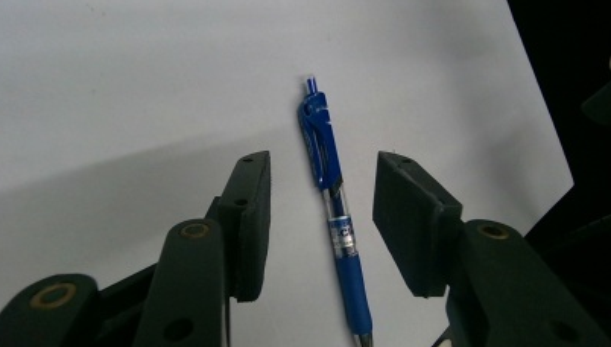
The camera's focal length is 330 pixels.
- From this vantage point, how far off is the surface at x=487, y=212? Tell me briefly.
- The camera depth at the surface at x=487, y=212 is 26.7 centimetres.
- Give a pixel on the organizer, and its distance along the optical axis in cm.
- I can't tell, because I don't see any organizer.
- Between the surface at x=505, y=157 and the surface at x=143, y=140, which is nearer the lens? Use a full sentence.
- Comparing the surface at x=143, y=140 and the surface at x=505, y=157, the smaller distance from the camera belongs to the surface at x=143, y=140.
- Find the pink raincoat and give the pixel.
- I can't find the pink raincoat in this picture.
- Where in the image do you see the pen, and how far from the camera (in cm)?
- x=333, y=213, 17.2 centimetres
